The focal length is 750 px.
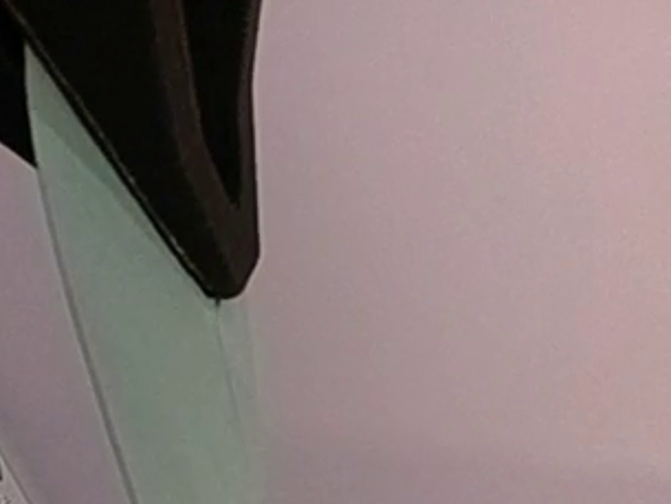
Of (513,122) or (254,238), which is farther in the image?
(513,122)

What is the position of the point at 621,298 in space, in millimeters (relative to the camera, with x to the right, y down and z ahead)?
(270, 39, 674)

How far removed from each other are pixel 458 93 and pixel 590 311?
0.231 meters

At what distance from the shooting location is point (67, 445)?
1.951 ft

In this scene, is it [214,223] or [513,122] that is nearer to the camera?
[214,223]

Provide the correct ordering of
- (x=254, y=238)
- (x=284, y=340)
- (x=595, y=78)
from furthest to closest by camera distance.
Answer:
(x=595, y=78) > (x=284, y=340) > (x=254, y=238)

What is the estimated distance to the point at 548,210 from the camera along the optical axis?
66.6 centimetres

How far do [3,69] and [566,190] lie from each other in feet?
2.087

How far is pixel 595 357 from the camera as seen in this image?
66.9cm

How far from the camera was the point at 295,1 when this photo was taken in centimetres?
63.8

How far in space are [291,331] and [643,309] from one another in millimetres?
336

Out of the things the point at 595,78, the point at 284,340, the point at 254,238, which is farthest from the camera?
the point at 595,78

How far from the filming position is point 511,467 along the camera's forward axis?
0.655m

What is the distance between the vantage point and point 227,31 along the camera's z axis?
120 millimetres

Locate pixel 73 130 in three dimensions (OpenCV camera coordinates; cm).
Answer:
(-3.2, -1.6, 8.9)

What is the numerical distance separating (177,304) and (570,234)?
0.612 m

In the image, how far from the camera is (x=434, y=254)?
25.56 inches

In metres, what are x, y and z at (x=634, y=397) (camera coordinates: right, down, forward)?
(0.290, 0.133, 0.675)

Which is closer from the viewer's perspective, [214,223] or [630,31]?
[214,223]

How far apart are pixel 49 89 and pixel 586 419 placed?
2.180 feet

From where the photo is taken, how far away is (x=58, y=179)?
8.4 centimetres

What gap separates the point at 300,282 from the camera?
628mm

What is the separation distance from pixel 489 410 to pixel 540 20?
0.362 metres
